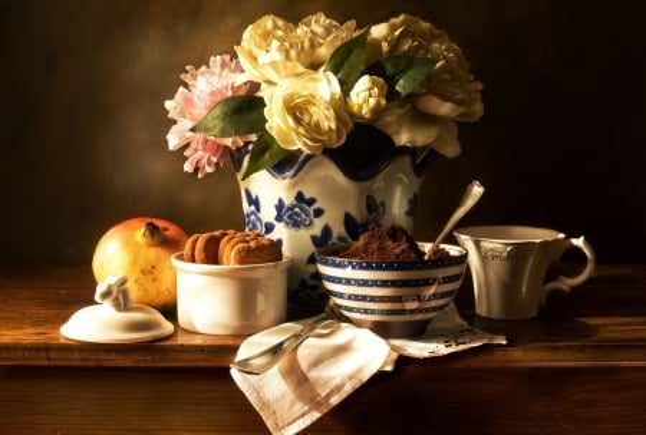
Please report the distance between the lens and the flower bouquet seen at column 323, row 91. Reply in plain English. The flower bouquet seen at column 323, row 91 sits 1.22 metres from the camera.
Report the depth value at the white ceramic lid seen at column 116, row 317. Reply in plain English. From the lens, the white ceramic lid seen at column 116, row 317 is about 1.19 metres away.
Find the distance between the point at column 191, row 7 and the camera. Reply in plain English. As far as I can tell, the point at column 191, row 7 is 1.53 metres from the camera.
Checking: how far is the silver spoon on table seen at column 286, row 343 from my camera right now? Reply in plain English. Relative to the camera, the silver spoon on table seen at column 286, row 343 sits at a depth of 1.17 metres.
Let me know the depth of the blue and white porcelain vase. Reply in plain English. The z-distance from the camera to the blue and white porcelain vase is 1.28 metres.
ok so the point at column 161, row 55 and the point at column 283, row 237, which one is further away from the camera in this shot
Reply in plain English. Comparing the point at column 283, row 237 and the point at column 161, row 55, the more distant object is the point at column 161, row 55.
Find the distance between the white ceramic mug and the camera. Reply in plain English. In camera coordinates, the white ceramic mug has a depth of 1.27 metres.
